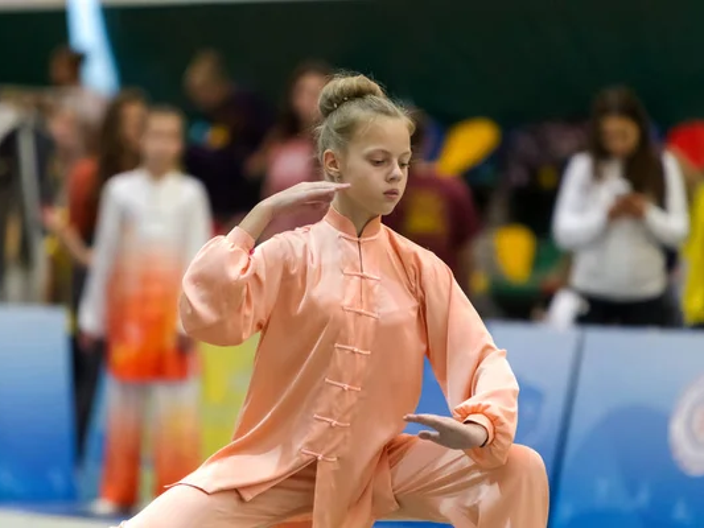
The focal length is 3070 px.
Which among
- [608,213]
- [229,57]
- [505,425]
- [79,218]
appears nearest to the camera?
[505,425]

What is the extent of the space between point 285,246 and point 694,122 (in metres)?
7.95

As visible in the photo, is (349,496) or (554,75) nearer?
(349,496)

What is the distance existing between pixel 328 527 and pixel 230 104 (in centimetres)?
947

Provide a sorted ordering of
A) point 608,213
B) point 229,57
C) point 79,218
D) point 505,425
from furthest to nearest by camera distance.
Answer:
1. point 229,57
2. point 79,218
3. point 608,213
4. point 505,425

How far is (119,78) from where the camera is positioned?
61.1 feet

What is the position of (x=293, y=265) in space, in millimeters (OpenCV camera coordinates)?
(-149, 5, 7886)

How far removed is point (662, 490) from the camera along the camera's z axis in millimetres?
11427

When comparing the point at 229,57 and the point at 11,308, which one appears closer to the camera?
the point at 11,308

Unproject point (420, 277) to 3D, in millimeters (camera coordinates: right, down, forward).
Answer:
(180, 36, 8055)

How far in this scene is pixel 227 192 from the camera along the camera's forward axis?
16044 mm

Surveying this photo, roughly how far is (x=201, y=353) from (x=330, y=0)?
4.26 meters

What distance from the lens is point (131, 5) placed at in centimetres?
1854

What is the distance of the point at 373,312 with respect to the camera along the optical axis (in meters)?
7.91

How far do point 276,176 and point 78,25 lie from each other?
4881 millimetres

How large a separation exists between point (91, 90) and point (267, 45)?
41.5 inches

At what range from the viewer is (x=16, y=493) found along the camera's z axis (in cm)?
1427

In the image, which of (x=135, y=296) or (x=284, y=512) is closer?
(x=284, y=512)

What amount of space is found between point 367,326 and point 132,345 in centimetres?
592

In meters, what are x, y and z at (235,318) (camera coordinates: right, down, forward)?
(-0.29, 0.14, 7.57)

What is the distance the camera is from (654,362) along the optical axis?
460 inches

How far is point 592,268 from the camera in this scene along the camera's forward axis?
1295 cm

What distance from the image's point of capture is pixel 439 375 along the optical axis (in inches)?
317
